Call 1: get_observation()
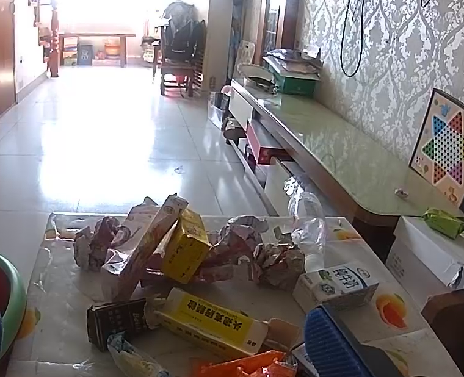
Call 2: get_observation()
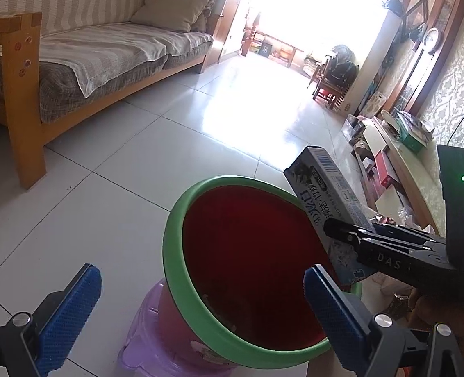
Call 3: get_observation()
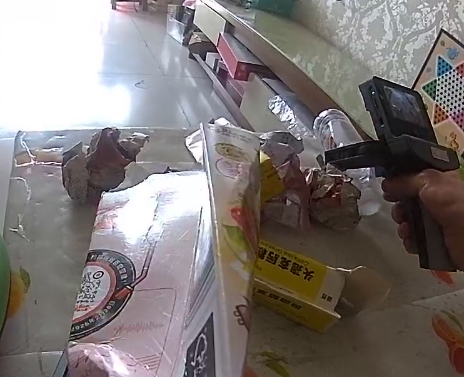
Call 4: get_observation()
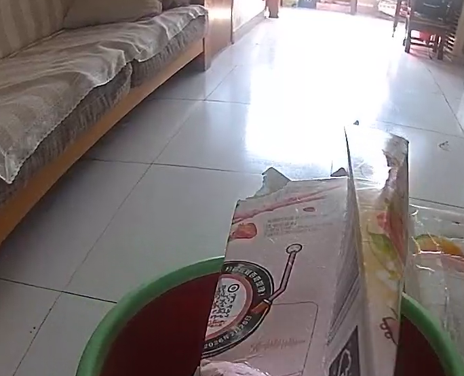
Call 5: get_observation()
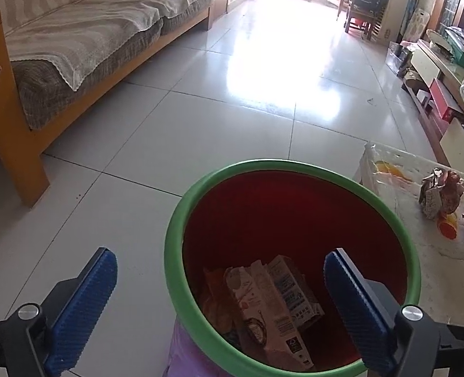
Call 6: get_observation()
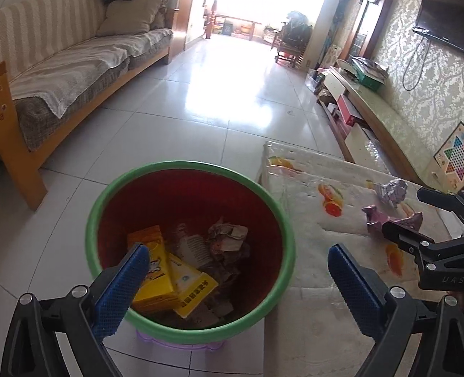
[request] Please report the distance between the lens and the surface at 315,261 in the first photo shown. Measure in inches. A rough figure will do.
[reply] 21 inches.
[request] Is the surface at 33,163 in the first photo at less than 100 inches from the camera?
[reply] Yes.
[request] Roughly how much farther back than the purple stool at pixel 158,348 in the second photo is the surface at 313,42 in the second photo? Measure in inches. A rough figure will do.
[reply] 140 inches.
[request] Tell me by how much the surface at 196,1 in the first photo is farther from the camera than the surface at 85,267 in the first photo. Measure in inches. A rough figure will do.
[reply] 113 inches.
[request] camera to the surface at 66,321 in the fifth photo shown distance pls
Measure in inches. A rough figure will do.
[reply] 3 inches.
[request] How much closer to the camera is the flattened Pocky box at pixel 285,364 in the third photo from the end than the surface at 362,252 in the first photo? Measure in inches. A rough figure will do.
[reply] 21 inches.
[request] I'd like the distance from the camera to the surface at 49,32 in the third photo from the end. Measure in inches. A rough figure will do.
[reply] 65 inches.
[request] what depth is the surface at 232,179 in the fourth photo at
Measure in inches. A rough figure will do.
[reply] 51 inches.
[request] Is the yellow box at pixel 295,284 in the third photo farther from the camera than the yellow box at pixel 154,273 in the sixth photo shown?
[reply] Yes.
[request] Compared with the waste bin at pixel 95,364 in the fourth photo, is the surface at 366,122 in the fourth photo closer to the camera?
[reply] No.
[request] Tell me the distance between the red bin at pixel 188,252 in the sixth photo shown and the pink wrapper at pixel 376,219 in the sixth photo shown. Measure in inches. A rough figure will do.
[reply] 12 inches.
